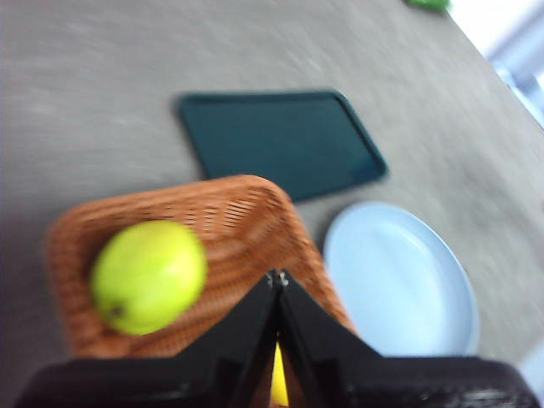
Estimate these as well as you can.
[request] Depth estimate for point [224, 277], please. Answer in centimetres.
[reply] 35.4
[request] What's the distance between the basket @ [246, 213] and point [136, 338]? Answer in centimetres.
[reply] 14.1
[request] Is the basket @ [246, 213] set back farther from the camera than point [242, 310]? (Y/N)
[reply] Y.
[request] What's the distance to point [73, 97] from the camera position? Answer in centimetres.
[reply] 39.8
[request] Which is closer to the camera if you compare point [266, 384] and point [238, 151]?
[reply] point [266, 384]
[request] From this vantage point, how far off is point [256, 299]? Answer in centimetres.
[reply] 10.6
